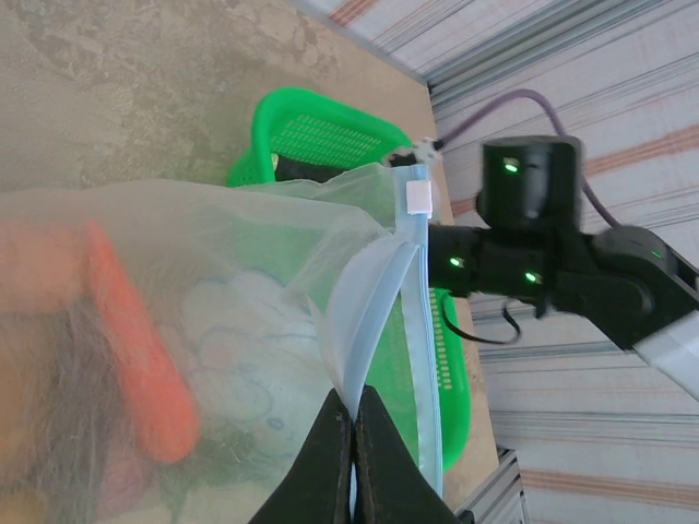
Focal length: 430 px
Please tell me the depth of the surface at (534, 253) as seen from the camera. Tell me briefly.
31.1 centimeters, roughly.
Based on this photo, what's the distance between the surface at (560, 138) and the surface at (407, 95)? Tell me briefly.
About 49.9 centimeters.
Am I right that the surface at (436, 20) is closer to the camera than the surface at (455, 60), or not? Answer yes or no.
Yes.
